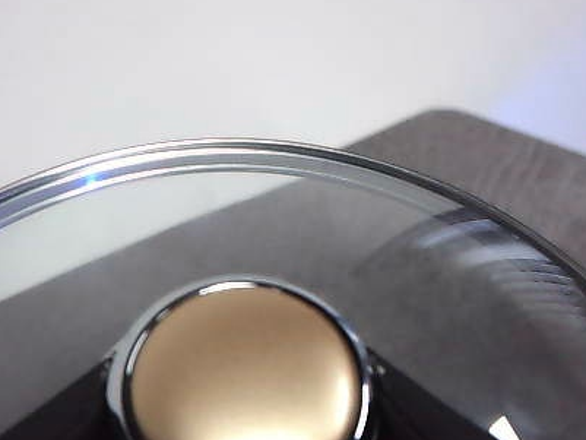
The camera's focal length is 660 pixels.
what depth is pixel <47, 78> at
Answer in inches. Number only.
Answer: 29.6
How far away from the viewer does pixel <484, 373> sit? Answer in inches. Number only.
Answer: 7.8
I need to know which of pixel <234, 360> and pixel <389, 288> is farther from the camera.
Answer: pixel <389, 288>
